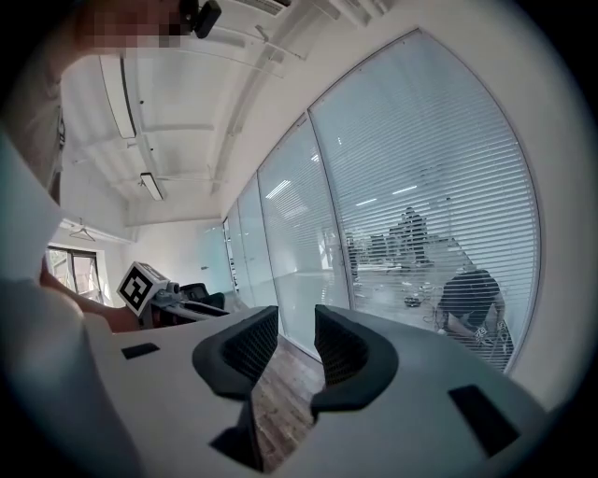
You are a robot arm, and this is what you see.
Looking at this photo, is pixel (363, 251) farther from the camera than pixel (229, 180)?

no

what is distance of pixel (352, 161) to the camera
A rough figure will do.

82 centimeters

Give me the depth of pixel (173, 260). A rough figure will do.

333 centimeters

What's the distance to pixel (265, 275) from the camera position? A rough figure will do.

203 centimeters

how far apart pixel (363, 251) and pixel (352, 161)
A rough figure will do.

59 centimeters

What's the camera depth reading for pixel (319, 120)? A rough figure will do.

96 centimeters

